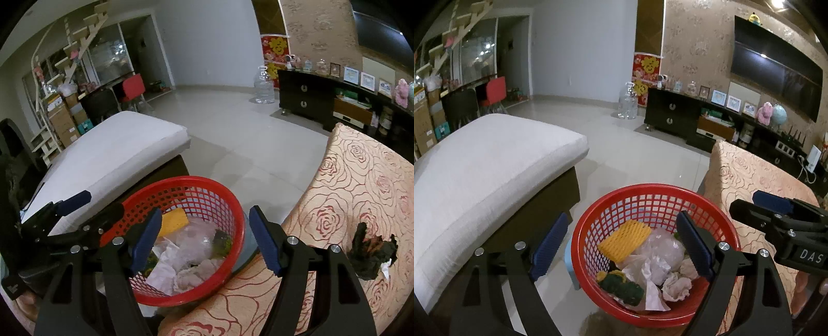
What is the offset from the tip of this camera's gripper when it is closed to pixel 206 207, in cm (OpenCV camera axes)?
(-0.1, 3.0, 15.1)

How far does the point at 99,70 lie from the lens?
7.173 ft

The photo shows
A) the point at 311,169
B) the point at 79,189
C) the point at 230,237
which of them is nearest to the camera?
the point at 230,237

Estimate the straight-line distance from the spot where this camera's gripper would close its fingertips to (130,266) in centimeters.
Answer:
7.9

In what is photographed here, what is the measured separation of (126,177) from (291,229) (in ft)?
1.44

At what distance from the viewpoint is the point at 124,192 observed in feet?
1.58

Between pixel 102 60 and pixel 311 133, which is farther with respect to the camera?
pixel 102 60

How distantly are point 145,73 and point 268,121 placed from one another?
4210 mm

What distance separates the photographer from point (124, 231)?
240 mm

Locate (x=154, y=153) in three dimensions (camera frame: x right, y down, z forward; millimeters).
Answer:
(-156, -50, 475)

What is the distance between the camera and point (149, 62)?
3.33m

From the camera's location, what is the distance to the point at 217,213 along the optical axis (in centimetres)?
26.2

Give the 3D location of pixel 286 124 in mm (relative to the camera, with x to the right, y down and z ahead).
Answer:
(684, -391, 1185)

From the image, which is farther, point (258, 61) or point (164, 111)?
point (164, 111)

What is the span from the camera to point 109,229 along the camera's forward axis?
0.12 meters

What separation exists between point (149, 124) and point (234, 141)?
0.71 m

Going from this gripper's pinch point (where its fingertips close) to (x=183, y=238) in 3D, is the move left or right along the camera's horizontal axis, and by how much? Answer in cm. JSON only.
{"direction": "left", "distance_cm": 3.6}

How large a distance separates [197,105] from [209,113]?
41.6 centimetres

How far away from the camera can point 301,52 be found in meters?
1.04

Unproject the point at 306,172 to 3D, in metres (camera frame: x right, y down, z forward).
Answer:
(0.574, 0.011, 0.783)

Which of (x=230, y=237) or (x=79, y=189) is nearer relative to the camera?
(x=230, y=237)

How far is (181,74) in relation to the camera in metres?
2.85

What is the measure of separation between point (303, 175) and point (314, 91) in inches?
28.28

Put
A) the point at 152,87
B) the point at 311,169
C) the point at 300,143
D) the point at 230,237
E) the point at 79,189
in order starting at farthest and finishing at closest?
the point at 152,87 > the point at 300,143 > the point at 311,169 > the point at 79,189 > the point at 230,237

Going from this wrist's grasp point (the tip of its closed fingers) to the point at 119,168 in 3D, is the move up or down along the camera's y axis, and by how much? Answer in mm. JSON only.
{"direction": "up", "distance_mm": 40}

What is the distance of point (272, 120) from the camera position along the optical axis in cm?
127.6

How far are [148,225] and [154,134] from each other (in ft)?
1.54
